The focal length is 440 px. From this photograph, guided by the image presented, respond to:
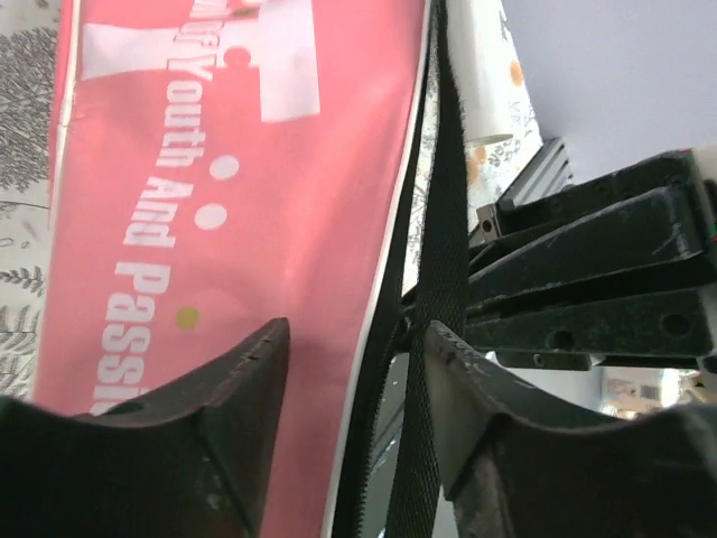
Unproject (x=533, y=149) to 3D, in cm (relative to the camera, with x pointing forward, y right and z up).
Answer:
(68.8, 27.5, 19.6)

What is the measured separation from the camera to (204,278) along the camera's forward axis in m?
0.172

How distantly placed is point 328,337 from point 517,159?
57.6 cm

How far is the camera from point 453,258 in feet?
0.513

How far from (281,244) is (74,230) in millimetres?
85

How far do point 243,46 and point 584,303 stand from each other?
182mm

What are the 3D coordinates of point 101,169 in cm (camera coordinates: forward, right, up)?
(18.5, -11.1, 4.4)

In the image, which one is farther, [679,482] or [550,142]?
[550,142]

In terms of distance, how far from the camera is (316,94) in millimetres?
193

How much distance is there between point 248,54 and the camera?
200 millimetres

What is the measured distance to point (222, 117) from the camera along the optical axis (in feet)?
0.642

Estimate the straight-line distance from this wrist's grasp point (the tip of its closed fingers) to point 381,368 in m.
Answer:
0.021

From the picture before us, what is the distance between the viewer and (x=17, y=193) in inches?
9.28

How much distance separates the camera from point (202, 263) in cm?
17.4

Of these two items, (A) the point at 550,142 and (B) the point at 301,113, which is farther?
(A) the point at 550,142

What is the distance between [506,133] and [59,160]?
0.442 meters

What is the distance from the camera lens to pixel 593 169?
2.519ft

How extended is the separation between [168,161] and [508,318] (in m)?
0.154

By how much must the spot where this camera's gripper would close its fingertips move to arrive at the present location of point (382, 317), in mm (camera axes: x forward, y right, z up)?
(7, 10, 3)

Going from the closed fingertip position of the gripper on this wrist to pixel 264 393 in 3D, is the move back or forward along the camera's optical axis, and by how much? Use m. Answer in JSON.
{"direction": "back", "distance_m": 0.043}

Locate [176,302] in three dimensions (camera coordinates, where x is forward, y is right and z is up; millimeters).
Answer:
(168, -71, -11)

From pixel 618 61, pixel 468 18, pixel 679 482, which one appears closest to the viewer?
pixel 679 482

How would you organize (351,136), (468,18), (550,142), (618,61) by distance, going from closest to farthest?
(351,136), (468,18), (618,61), (550,142)

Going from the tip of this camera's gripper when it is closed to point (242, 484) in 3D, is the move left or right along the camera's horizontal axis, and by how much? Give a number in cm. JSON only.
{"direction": "left", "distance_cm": 2.2}

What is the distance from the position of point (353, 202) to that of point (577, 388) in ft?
2.501

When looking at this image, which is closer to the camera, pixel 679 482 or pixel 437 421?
pixel 679 482

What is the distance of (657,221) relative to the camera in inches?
5.06
